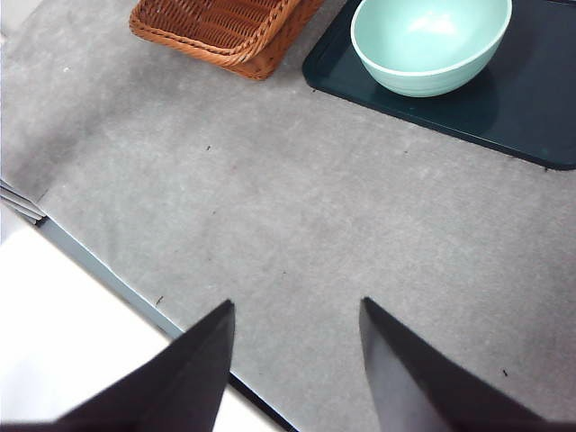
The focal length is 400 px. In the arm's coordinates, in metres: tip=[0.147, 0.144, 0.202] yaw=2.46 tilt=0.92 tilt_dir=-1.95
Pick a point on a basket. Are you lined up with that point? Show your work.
Basket: at (255, 40)
Spot straight below the gripper: (394, 381)
Gap right in the image ≈ -0.082 m
Gap up in the image ≈ 0.280 m
Image right, in the arm's axes = (cos(yaw), sin(yaw)) = (cos(2.46), sin(2.46)) = (-0.777, 0.630)
Image up, in the arm's axes = (-sin(yaw), cos(yaw)) = (-0.630, -0.777)
Move = gap right · image right + gap up · image up = -0.082 · (-0.777, 0.630) + 0.280 · (-0.630, -0.777) = (-0.113, -0.269) m
New position = tip + move = (0.147, 0.144) + (-0.113, -0.269) = (0.034, -0.125) m
Length of the move = √((-0.113)² + (-0.269)²) = 0.292 m
Lined up (within 0.02 m)? 0.292 ≥ 0.02, so no
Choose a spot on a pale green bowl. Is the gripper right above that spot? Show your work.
Pale green bowl: at (423, 49)
Spot straight below the gripper: (394, 381)
Gap right in the image ≈ 0.059 m
Gap up in the image ≈ 0.277 m
Image right, in the arm's axes = (cos(yaw), sin(yaw)) = (cos(2.46), sin(2.46)) = (-0.777, 0.630)
Image up, in the arm's axes = (-sin(yaw), cos(yaw)) = (-0.630, -0.777)
Move = gap right · image right + gap up · image up = 0.059 · (-0.777, 0.630) + 0.277 · (-0.630, -0.777) = (-0.220, -0.178) m
New position = tip + move = (0.147, 0.144) + (-0.220, -0.178) = (-0.073, -0.034) m
Length of the move = √((-0.220)² + (-0.178)²) = 0.283 m
Lined up (within 0.02 m)? 0.283 ≥ 0.02, so no
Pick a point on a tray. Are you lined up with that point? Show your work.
Tray: at (515, 110)
Spot straight below the gripper: (394, 381)
Gap right in the image ≈ 0.117 m
Gap up in the image ≈ 0.197 m
Image right, in the arm's axes = (cos(yaw), sin(yaw)) = (cos(2.46), sin(2.46)) = (-0.777, 0.630)
Image up, in the arm's axes = (-sin(yaw), cos(yaw)) = (-0.630, -0.777)
Move = gap right · image right + gap up · image up = 0.117 · (-0.777, 0.630) + 0.197 · (-0.630, -0.777) = (-0.215, -0.079) m
New position = tip + move = (0.147, 0.144) + (-0.215, -0.079) = (-0.068, 0.065) m
Length of the move = √((-0.215)² + (-0.079)²) = 0.229 m
Lined up (within 0.02 m)? 0.229 ≥ 0.02, so no
